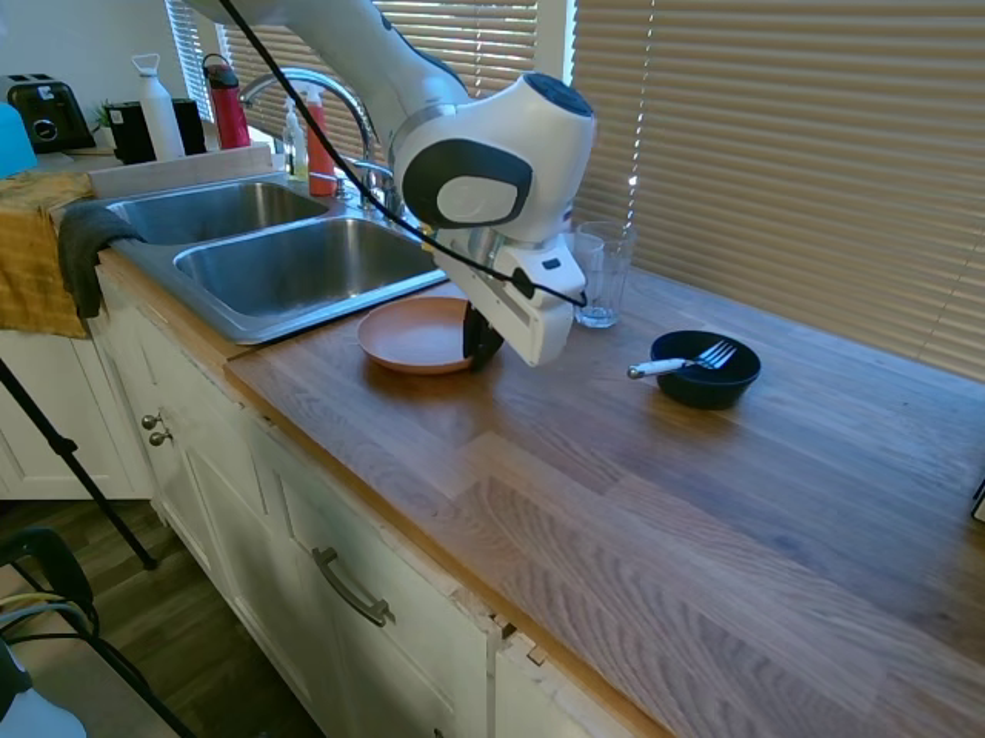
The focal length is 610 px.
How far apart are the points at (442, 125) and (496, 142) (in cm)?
4.4
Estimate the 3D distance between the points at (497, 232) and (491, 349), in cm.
16.2
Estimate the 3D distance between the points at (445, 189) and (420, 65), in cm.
13.5
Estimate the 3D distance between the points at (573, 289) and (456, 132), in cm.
18.5
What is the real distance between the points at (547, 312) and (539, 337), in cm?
2.6
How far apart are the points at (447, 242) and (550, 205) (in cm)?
17.1
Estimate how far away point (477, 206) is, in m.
0.498
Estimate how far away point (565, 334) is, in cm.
60.2
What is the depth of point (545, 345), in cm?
59.1
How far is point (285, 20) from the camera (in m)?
0.448
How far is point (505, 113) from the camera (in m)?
0.480
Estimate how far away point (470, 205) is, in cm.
49.5
